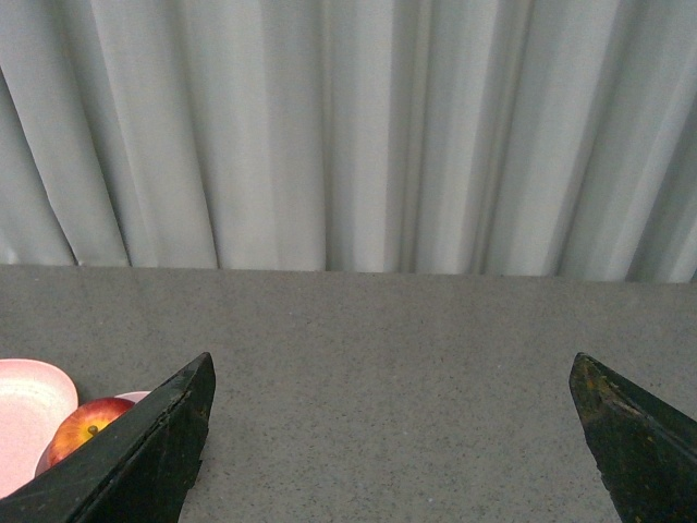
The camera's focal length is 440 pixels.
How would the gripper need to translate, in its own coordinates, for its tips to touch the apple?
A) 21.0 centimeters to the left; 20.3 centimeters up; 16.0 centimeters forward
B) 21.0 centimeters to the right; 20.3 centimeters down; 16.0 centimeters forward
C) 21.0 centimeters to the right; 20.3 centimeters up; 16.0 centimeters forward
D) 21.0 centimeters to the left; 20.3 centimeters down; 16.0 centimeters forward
D) 21.0 centimeters to the left; 20.3 centimeters down; 16.0 centimeters forward
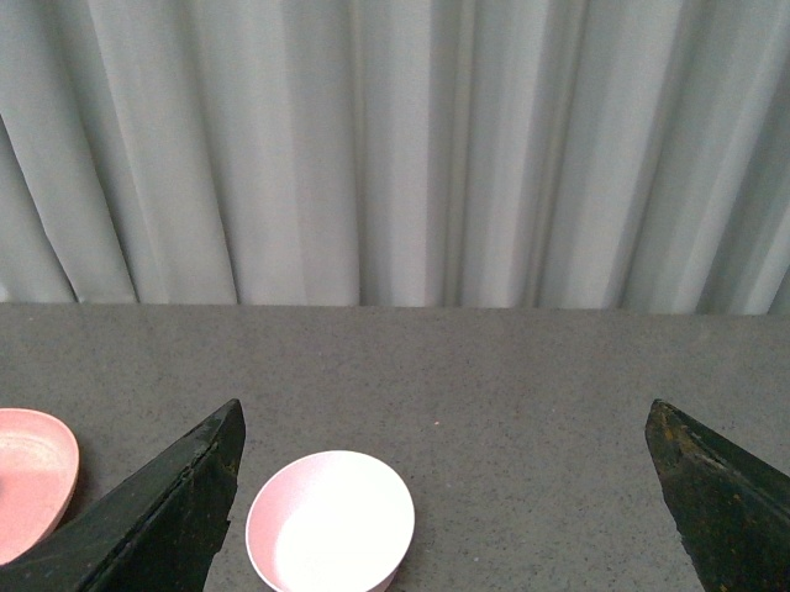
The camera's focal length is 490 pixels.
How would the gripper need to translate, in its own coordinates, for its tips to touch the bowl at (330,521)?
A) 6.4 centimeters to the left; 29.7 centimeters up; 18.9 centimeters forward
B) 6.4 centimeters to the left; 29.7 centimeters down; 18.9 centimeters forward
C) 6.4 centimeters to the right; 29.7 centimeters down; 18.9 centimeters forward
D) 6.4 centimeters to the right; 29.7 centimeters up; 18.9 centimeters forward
B) 6.4 centimeters to the left; 29.7 centimeters down; 18.9 centimeters forward
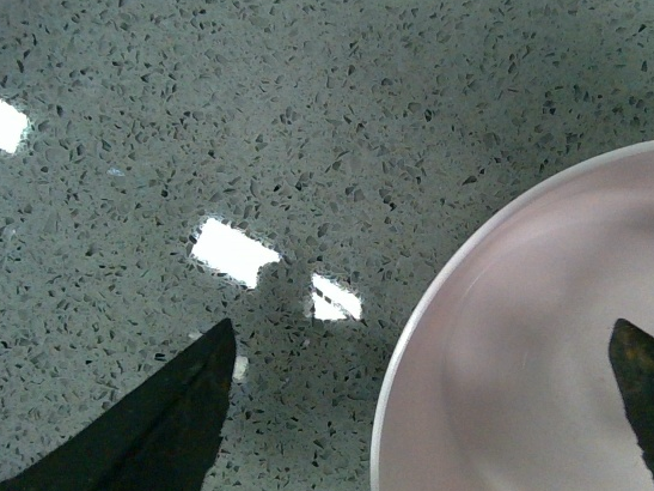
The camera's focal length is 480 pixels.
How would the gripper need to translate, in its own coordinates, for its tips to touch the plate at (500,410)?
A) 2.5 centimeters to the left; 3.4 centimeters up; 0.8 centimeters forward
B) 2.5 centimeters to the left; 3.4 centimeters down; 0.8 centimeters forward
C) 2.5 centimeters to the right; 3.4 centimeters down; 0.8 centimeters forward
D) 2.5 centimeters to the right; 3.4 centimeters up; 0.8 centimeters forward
C) 2.5 centimeters to the right; 3.4 centimeters down; 0.8 centimeters forward
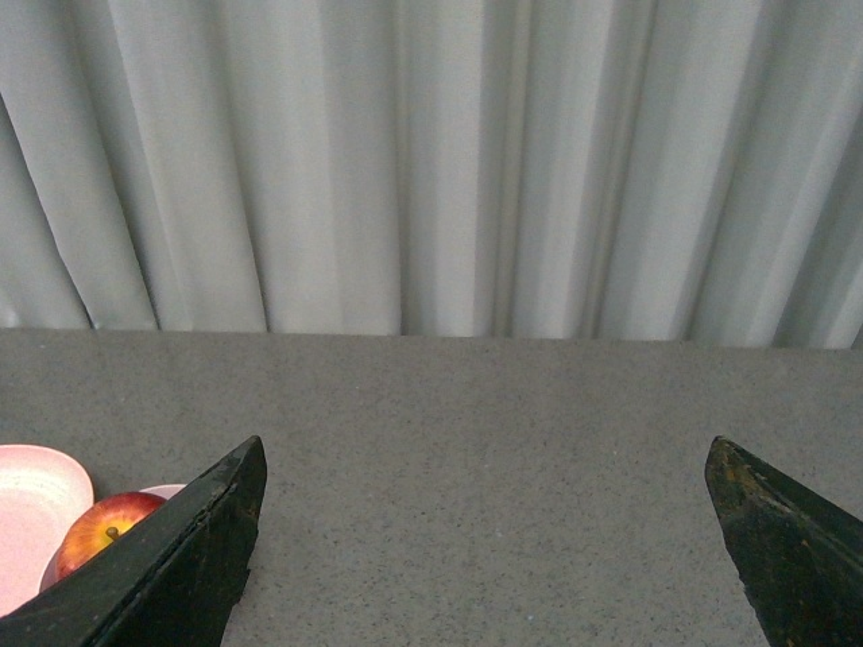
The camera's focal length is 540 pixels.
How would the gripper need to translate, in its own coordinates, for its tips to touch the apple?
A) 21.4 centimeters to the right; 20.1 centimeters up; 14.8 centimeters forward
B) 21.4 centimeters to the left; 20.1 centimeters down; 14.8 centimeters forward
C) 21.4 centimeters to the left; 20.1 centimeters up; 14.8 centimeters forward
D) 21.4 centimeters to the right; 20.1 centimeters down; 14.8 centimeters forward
B) 21.4 centimeters to the left; 20.1 centimeters down; 14.8 centimeters forward
